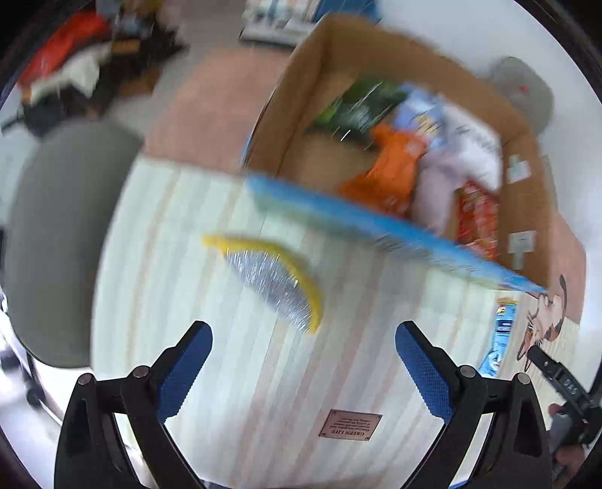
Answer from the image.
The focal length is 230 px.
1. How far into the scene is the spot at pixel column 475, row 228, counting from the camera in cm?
22.6cm
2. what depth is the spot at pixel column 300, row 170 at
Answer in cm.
24.0cm
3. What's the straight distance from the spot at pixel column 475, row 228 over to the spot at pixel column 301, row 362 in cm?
26.1cm
